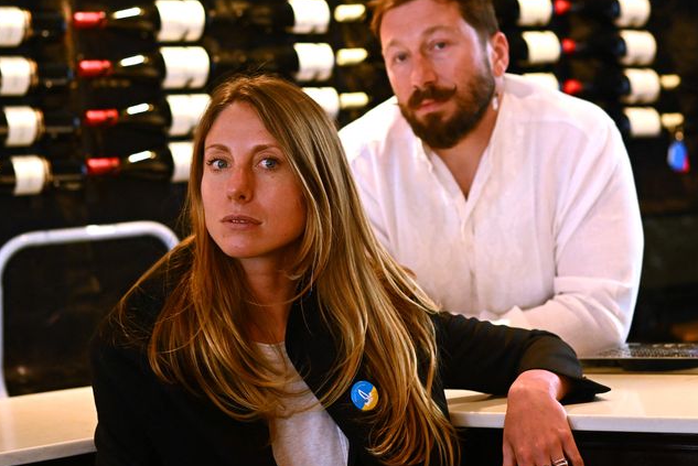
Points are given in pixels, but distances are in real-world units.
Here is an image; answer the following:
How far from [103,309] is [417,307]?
185cm

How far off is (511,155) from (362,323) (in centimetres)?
105

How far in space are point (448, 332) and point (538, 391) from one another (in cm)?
28

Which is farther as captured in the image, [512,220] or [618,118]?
[618,118]

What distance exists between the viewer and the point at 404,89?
3119 millimetres

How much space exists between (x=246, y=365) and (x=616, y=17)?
3.55 metres

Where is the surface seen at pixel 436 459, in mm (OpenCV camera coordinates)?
(144, 376, 2098)

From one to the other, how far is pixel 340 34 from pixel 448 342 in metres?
2.40

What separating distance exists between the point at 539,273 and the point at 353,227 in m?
0.91

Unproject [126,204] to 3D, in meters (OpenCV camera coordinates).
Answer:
(-0.69, -0.09, 3.98)

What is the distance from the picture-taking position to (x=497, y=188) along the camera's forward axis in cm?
307

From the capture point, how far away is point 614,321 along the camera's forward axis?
2843mm

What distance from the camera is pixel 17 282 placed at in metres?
3.73

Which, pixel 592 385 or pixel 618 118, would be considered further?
pixel 618 118

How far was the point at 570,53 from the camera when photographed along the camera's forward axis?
16.8 feet

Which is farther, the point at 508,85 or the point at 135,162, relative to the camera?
the point at 135,162

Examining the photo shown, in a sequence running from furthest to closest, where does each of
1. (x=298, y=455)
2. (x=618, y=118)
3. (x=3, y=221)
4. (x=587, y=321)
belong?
(x=618, y=118) > (x=3, y=221) > (x=587, y=321) > (x=298, y=455)

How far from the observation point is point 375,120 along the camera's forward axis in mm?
3270

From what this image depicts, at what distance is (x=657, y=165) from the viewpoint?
562cm

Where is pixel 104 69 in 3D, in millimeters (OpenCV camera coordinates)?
(-742, -495, 3879)

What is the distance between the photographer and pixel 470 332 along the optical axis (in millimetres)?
2298

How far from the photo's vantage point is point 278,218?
212cm

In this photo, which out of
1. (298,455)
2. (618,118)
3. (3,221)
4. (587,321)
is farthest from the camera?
(618,118)
